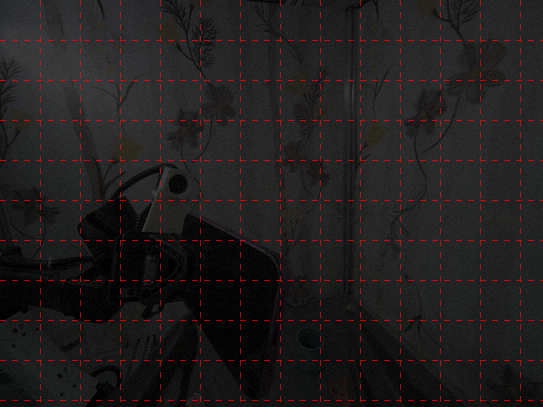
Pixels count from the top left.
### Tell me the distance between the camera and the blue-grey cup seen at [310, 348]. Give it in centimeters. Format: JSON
{"answer_cm": 66.0}

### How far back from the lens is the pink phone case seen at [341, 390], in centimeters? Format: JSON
{"answer_cm": 57.1}

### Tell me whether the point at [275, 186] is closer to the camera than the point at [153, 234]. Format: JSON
{"answer": false}

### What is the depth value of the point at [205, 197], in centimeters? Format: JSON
{"answer_cm": 72.9}

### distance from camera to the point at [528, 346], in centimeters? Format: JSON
{"answer_cm": 45.6}

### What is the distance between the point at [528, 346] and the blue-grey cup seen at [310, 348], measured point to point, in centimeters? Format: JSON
{"answer_cm": 44.8}

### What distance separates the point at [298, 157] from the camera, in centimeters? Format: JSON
{"answer_cm": 79.7}

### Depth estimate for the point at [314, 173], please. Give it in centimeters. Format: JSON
{"answer_cm": 82.9}

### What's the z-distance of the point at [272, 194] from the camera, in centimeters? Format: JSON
{"answer_cm": 79.9}

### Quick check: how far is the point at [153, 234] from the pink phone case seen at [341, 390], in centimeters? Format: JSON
{"answer_cm": 58.6}

